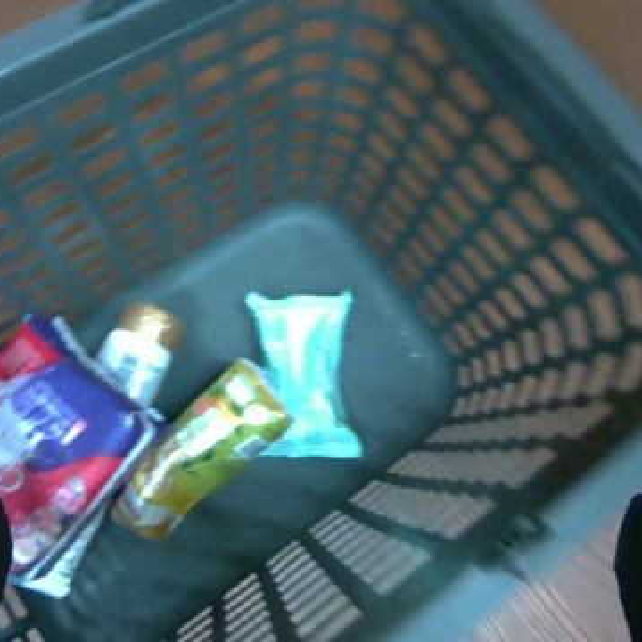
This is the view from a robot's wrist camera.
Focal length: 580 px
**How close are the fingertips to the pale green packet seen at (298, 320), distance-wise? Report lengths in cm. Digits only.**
35.4

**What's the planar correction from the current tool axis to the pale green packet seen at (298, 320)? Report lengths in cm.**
left 0.4; down 12.3

